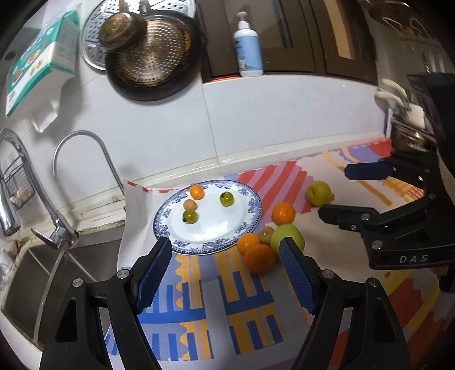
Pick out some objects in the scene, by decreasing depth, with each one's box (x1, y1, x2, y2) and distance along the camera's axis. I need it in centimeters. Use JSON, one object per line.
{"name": "orange fruit", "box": [189, 184, 204, 200], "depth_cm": 38.5}
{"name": "small brown fruit", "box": [183, 199, 198, 211], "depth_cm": 35.2}
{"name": "green tomato", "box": [220, 192, 234, 207], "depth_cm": 34.5}
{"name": "white pump bottle", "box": [234, 11, 263, 77], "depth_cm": 34.1}
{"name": "green tomato", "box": [182, 210, 198, 224], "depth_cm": 32.1}
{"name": "blue and white plate", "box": [153, 180, 262, 255], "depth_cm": 31.1}
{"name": "black frying pan", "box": [106, 9, 207, 101], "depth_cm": 27.9}
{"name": "orange fruit", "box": [272, 202, 296, 226], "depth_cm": 27.0}
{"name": "small brown fruit", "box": [259, 226, 274, 245], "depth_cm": 25.0}
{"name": "orange fruit", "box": [237, 233, 260, 255], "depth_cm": 24.1}
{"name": "green apple", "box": [270, 224, 305, 256], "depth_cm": 22.1}
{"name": "orange fruit", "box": [243, 244, 276, 274], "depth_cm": 20.5}

